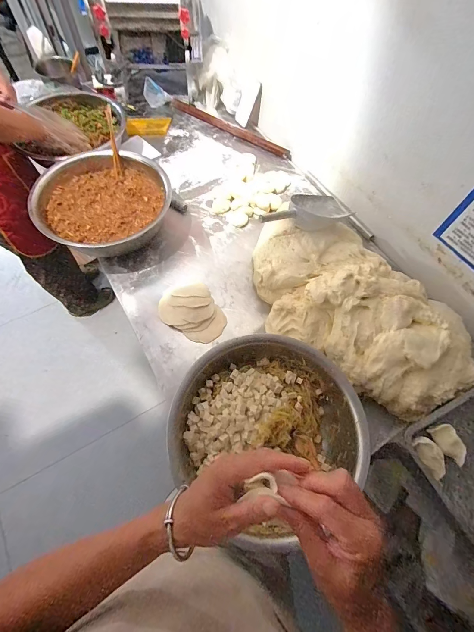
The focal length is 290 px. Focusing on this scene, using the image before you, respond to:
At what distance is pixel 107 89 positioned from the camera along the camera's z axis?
49.18 inches

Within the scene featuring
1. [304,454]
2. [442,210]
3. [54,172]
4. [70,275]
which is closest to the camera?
[304,454]

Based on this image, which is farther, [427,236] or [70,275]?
[70,275]

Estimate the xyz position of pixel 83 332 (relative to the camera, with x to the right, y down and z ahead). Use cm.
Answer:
(-88.6, 9.6, 168.5)

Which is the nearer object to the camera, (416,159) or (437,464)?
(437,464)

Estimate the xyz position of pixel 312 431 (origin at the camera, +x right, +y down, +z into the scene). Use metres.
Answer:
(0.169, 0.258, 0.650)

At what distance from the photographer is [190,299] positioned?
0.796 metres

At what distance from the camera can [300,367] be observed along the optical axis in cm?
69.0

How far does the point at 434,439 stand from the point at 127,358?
1.378 metres

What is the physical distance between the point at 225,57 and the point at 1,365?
181.8 cm

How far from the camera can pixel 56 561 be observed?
0.300 m

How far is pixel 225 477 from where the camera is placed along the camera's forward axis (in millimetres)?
294

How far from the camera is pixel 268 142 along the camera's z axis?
1.178 metres

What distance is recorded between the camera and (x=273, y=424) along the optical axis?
0.593m

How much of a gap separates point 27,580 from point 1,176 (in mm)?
1102

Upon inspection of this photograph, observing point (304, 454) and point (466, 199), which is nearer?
point (304, 454)

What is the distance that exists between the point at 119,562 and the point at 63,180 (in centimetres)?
100.4

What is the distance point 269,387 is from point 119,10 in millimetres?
1352

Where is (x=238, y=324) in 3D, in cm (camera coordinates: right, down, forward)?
(0.4, 2.5, 82.0)

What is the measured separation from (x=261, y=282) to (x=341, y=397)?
0.360 m

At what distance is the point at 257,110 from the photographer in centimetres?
120.9

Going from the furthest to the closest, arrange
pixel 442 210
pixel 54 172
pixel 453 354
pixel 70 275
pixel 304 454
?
pixel 70 275 → pixel 54 172 → pixel 442 210 → pixel 453 354 → pixel 304 454

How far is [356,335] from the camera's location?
702 millimetres
